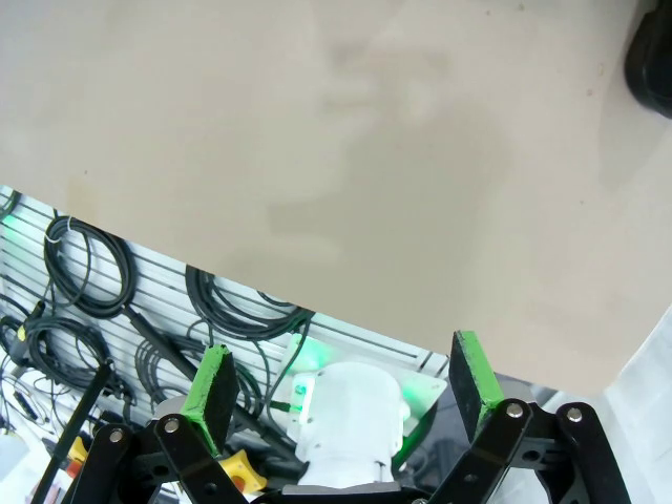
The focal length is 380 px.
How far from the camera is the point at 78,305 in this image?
1.722 feet

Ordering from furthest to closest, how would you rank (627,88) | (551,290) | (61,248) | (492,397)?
(61,248) > (551,290) > (627,88) > (492,397)

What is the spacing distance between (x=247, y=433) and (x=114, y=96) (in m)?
0.591

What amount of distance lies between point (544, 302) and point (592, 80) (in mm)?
195

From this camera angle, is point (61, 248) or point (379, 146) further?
point (61, 248)

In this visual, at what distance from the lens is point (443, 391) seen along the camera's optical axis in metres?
0.558

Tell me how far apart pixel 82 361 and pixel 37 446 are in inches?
18.49

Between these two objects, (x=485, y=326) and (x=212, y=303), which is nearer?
(x=485, y=326)

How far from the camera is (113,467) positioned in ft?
0.237

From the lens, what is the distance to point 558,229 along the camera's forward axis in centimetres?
27.5

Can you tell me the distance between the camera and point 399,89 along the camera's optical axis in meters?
0.242

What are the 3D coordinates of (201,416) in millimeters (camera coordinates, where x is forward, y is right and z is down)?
(95, -38, 43)

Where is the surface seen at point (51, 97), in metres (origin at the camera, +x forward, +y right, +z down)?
(0.257, -0.264, -0.153)

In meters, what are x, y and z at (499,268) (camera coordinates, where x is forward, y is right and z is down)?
(0.296, 0.134, 0.005)

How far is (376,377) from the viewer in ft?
1.711

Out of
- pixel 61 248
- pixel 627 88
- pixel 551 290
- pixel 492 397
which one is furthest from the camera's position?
pixel 61 248

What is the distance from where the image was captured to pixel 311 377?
53.1cm

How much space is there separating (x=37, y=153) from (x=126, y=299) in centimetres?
28.3

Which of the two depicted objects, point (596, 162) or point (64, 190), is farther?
point (64, 190)

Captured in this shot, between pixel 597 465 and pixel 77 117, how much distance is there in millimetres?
396

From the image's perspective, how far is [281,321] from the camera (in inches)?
20.21

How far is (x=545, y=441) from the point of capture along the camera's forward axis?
0.271ft

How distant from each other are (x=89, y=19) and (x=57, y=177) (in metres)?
0.155
